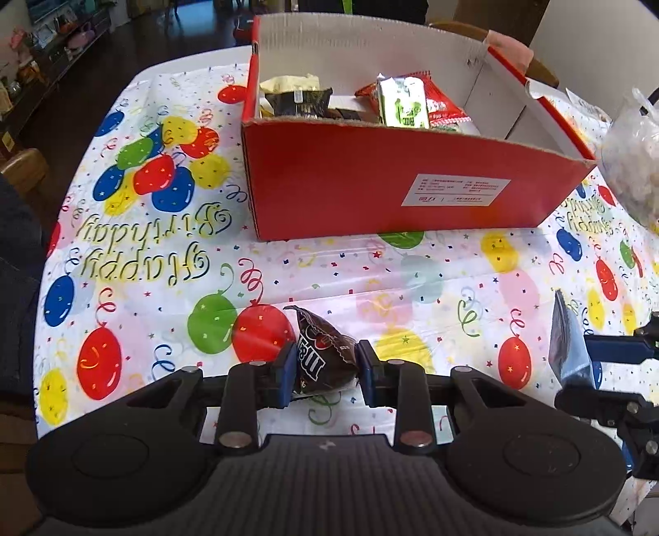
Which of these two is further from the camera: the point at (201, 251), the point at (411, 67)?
The point at (411, 67)
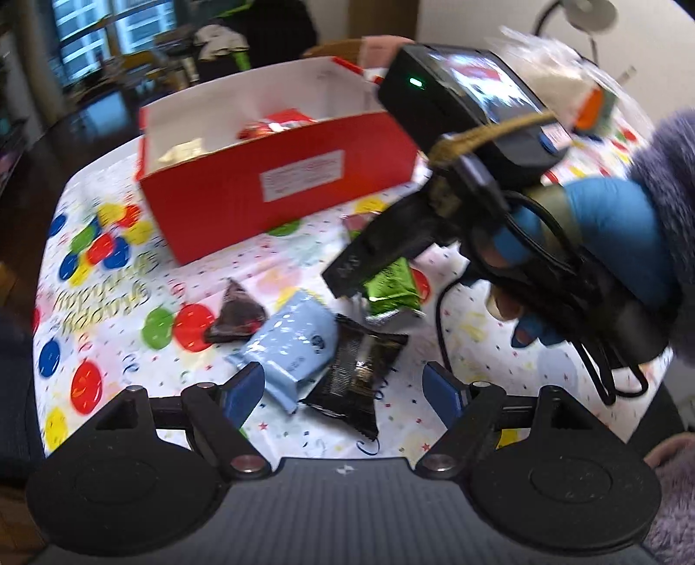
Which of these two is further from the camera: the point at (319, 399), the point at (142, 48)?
The point at (142, 48)
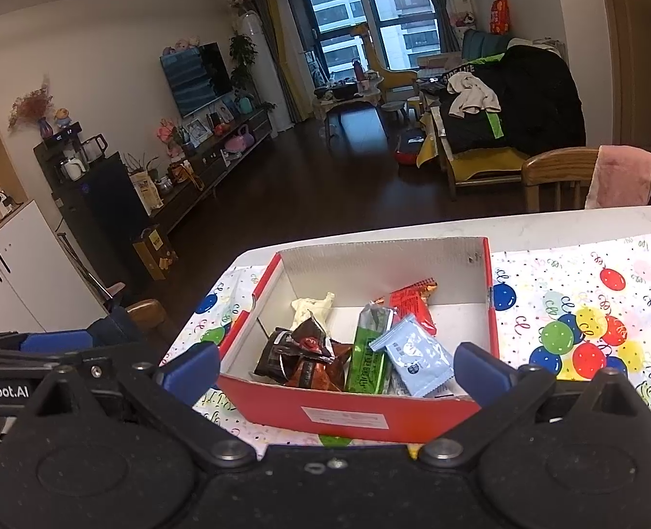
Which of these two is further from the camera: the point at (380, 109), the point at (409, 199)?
The point at (380, 109)
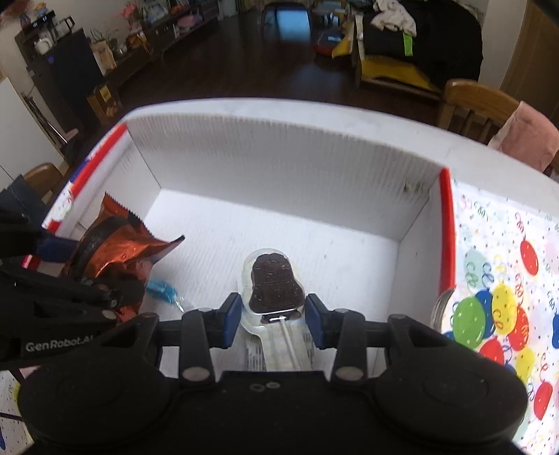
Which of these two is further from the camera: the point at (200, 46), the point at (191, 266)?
The point at (200, 46)
